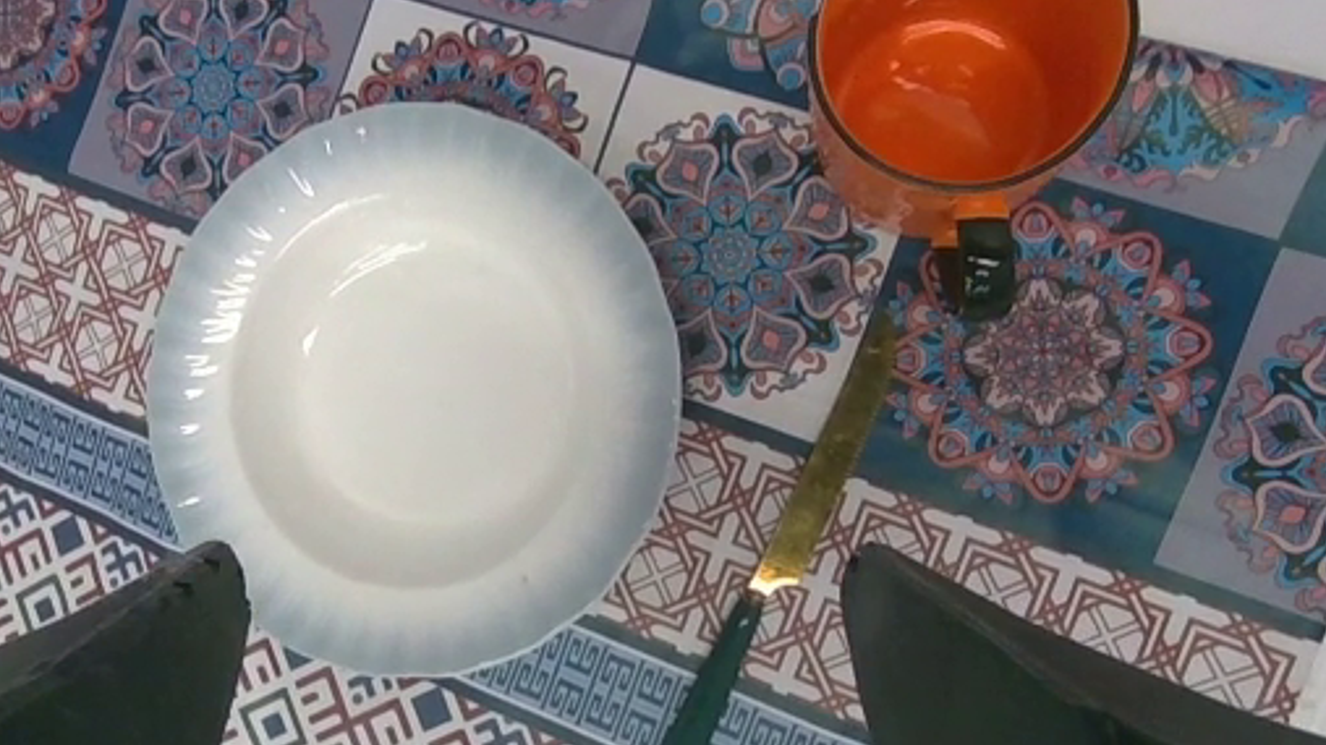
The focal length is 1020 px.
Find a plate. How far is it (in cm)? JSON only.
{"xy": [414, 359], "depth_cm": 39.9}
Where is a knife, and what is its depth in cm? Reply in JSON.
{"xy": [817, 495], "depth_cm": 36.9}
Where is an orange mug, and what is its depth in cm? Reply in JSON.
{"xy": [974, 43], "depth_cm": 35.4}
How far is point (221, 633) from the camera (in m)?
0.137
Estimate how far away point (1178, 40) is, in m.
0.345
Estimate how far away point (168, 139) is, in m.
0.440
